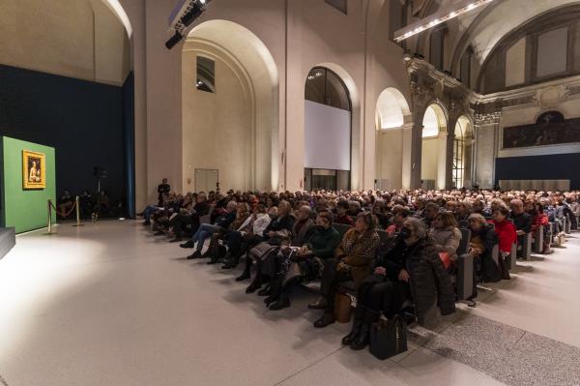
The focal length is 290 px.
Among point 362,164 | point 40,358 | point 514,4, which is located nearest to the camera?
point 40,358

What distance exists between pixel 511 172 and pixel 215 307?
29768mm

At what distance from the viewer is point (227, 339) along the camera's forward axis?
9.16 ft

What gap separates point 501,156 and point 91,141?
30584 millimetres

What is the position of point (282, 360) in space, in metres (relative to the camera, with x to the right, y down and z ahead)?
(-0.06, 1.41, 2.47)

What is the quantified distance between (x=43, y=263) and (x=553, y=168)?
3099 centimetres

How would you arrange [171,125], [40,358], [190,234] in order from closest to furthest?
[40,358]
[190,234]
[171,125]

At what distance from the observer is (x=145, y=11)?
1031cm

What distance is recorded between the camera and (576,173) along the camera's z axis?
72.4ft

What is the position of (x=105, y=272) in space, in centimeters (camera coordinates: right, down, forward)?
(-301, 130, 478)

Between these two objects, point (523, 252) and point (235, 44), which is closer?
point (523, 252)

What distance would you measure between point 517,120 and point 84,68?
3096cm

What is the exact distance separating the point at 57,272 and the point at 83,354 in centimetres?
302

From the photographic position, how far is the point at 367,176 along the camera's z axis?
18.2m

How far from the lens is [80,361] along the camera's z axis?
2434mm

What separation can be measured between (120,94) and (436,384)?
1511 centimetres

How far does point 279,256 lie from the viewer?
376 centimetres

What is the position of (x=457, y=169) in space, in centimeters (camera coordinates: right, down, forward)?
(1588, -220, 2767)

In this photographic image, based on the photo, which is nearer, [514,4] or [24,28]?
[24,28]

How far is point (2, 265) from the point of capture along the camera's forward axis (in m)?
5.08

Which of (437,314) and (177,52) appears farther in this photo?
(177,52)

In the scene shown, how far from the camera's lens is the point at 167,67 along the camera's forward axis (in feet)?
35.2

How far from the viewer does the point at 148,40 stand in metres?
10.4
